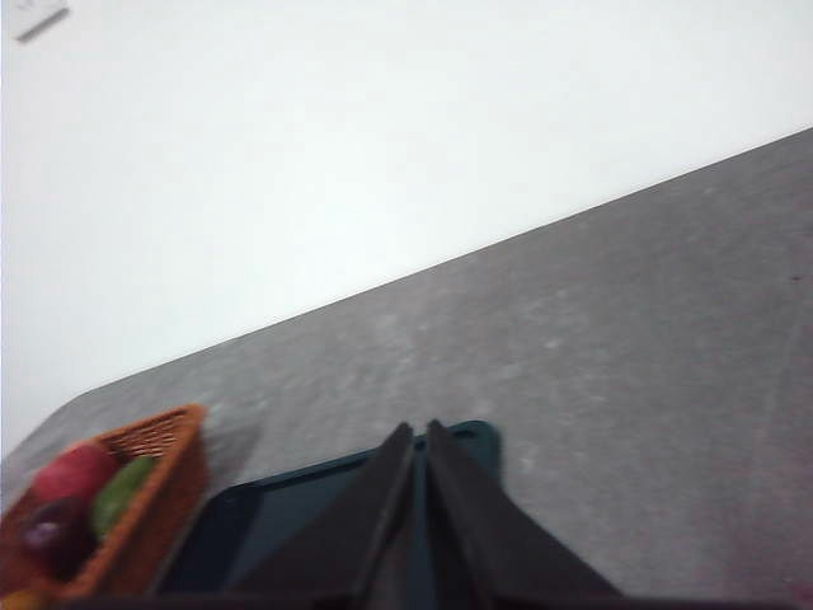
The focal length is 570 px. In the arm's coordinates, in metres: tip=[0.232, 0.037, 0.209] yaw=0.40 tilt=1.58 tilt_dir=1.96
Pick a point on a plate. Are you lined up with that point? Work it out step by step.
Plate: pixel (255, 521)
Spot straight below the gripper: below the picture
Gap right in the picture: about -0.224 m
Gap up in the picture: about 0.256 m
Picture right, in the arm's axes = (cos(yaw), sin(yaw)) = (cos(0.40), sin(0.40)) = (0.921, 0.389)
Picture up, in the arm's axes = (-sin(yaw), cos(yaw)) = (-0.389, 0.921)
Move = gap right * picture right + gap up * picture up = -0.224 * (0.921, 0.389) + 0.256 * (-0.389, 0.921) = (-0.306, 0.149) m
Target = tip + move = (0.232, 0.037) + (-0.306, 0.149) = (-0.074, 0.186) m
Length of the move = sqrt((-0.306)^2 + 0.149^2) = 0.340 m
Lined up (within 0.02 m)? 0.340 >= 0.02, so no
